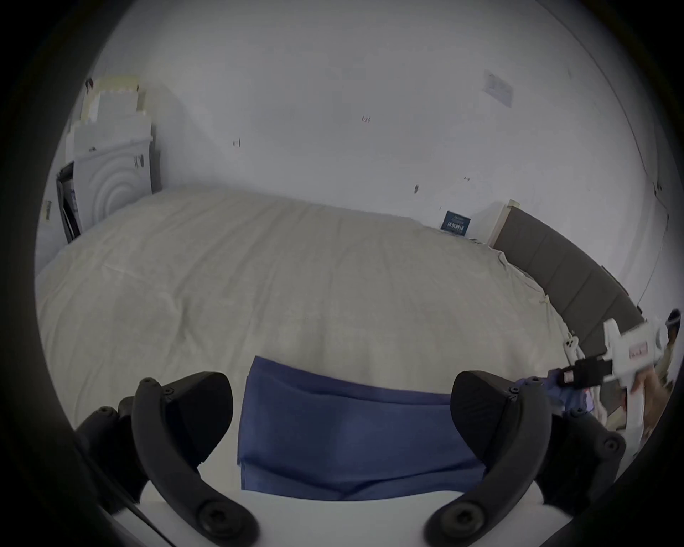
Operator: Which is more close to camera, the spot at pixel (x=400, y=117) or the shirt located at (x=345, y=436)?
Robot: shirt located at (x=345, y=436)
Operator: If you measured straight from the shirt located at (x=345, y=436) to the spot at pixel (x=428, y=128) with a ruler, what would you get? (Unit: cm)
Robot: 115.7
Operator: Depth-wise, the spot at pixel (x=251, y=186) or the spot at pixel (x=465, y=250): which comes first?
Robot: spot at pixel (x=465, y=250)
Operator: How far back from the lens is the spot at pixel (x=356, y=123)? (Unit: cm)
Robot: 78.0
